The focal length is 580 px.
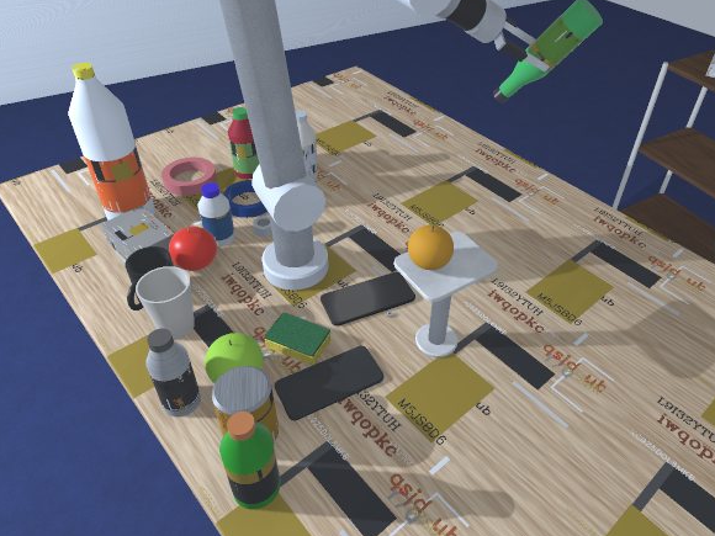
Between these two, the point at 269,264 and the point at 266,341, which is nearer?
the point at 266,341

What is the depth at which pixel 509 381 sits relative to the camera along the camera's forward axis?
2.941 feet

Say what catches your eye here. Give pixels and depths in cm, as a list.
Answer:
- phone (328, 382): 89.3 cm
- bottle (249, 461): 69.4 cm

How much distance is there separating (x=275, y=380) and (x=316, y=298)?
6.90 inches

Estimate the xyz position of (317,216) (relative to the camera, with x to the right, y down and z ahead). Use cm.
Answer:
(-6.5, -8.5, 96.0)

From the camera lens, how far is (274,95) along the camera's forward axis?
802 mm

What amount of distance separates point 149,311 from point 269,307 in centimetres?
19.1

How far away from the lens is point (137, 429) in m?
1.878

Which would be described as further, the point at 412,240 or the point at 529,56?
the point at 529,56

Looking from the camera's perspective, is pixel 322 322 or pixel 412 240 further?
pixel 322 322

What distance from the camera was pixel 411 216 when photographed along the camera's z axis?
3.911 feet

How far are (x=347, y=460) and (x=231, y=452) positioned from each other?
18.3cm

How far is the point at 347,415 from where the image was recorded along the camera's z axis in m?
0.861

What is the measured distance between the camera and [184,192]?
4.070ft

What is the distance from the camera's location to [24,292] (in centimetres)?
230.5

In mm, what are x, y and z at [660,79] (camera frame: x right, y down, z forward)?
(956, -596, 1739)

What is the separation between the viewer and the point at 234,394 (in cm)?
76.1

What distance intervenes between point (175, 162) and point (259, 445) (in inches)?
31.05
